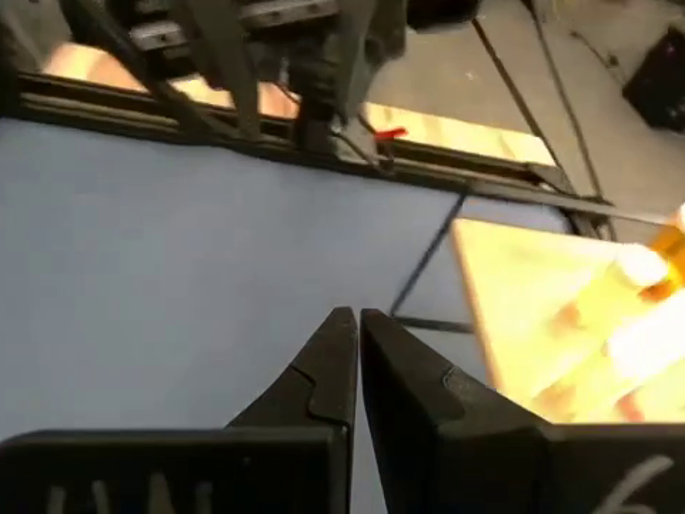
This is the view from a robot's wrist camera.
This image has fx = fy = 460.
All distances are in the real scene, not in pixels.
How far apart, point to point, are pixel <257, 224> and pixel <277, 196>?
Answer: Close to 2.2 in.
Tell me the distance from the viewpoint to pixel <60, 159>.
Answer: It's 19.6 in away.
Estimate the distance between the camera and pixel <373, 389>.
Answer: Close to 3.6 in.
What depth does the camera see pixel <257, 224> at?
Answer: Depth: 19.9 in.
Which of these two is further from the camera: pixel <574, 210>, pixel <277, 196>?
Answer: Pixel <574, 210> is the farther one.
which one closer to camera, pixel <217, 36> or pixel <457, 52>?
Answer: Pixel <217, 36>, I think.
Not the pixel distance, the real one: how far is pixel <217, 36> from pixel <457, 52>?
Answer: About 132.8 in.
